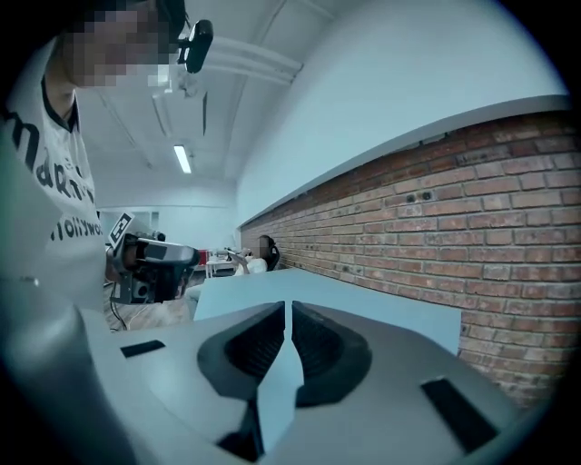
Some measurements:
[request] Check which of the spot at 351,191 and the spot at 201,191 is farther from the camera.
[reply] Of the spot at 351,191 and the spot at 201,191, the one sitting further away is the spot at 201,191.
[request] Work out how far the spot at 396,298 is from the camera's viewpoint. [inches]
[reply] In this image, the depth of the spot at 396,298 is roughly 19.9 in.
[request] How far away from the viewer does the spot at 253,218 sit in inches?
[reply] In this image, the depth of the spot at 253,218 is roughly 97.7 in.
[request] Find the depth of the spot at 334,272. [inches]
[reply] From the lens, the spot at 334,272 is about 35.0 in away.
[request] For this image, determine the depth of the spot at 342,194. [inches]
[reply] The camera sees the spot at 342,194 at a depth of 32.6 in.
